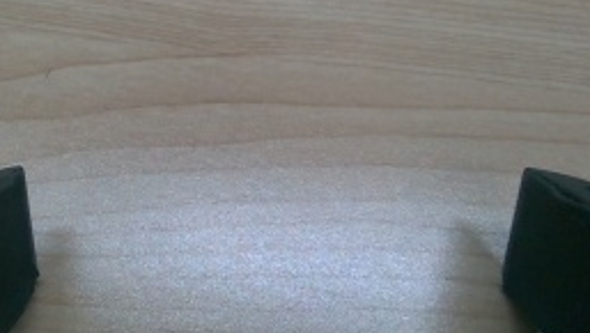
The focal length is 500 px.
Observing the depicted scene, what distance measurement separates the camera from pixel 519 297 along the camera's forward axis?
0.325ft

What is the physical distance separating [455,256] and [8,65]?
0.109 m

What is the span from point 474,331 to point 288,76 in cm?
6.6

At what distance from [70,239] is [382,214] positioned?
0.064m

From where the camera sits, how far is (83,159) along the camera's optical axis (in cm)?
10.4

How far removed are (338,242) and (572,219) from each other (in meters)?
0.041

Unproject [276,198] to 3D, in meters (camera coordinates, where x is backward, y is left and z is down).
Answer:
(-0.105, 0.004, 0.007)

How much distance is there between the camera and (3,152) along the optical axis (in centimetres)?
10.2

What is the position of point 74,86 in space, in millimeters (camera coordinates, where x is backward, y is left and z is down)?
(-112, 52, -19)

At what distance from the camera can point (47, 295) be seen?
91mm

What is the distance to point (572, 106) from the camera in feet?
0.410

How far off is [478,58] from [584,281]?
6.7 centimetres

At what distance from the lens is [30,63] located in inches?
4.44

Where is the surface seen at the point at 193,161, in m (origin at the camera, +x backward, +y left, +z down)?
(-0.107, 0.022, -0.001)

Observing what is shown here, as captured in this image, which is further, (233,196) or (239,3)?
(239,3)

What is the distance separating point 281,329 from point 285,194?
2.7 centimetres

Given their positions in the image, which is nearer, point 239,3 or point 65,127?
point 65,127

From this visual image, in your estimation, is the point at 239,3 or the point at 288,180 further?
the point at 239,3

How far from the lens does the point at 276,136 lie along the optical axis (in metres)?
0.112

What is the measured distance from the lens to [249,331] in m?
0.093

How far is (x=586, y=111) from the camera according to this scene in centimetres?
12.5
